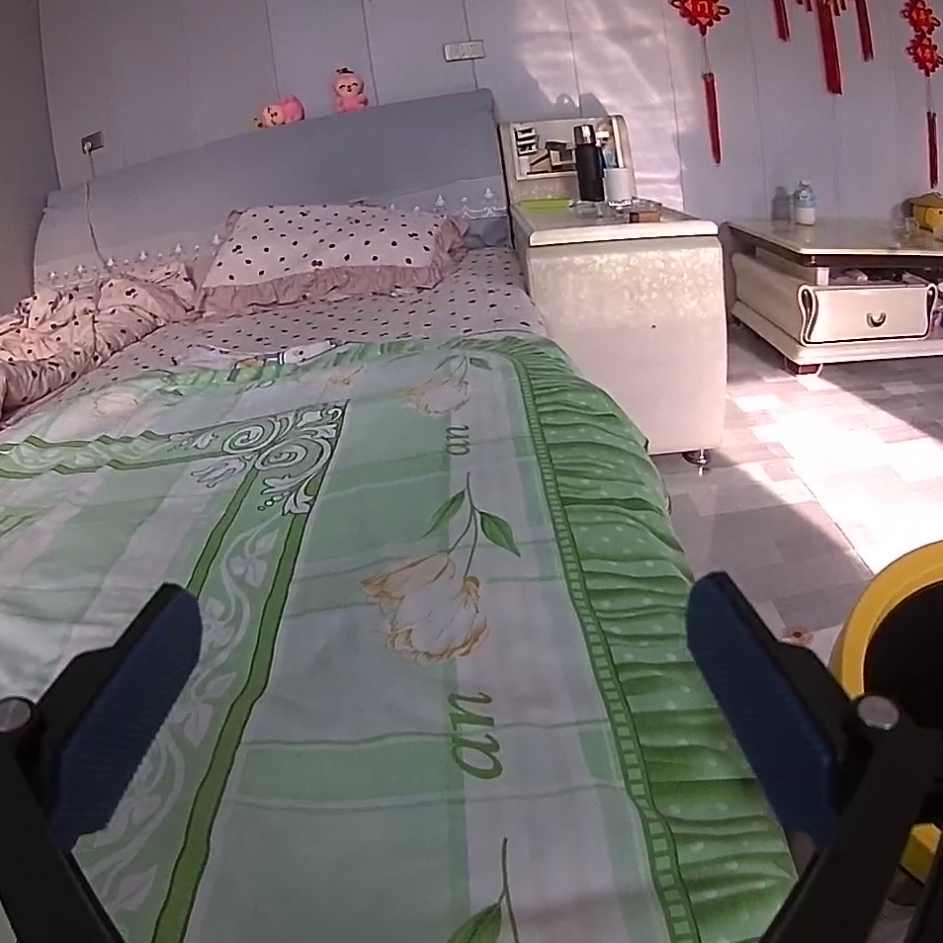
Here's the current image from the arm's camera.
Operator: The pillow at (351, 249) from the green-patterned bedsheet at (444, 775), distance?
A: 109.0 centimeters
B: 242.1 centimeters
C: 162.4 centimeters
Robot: C
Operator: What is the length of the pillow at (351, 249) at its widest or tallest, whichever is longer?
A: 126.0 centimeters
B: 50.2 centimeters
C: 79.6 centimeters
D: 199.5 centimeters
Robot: C
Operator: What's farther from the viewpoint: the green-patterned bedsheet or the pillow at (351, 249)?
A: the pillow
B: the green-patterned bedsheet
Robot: A
